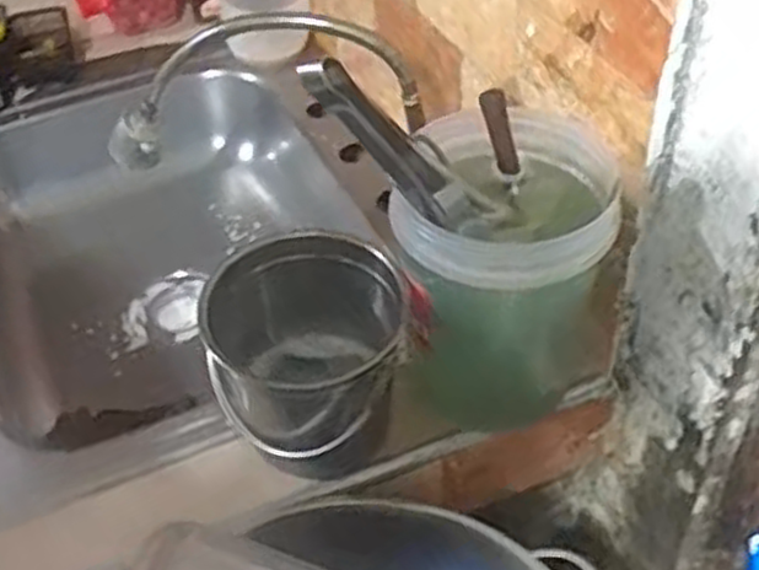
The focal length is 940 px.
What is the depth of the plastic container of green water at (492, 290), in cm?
76.5
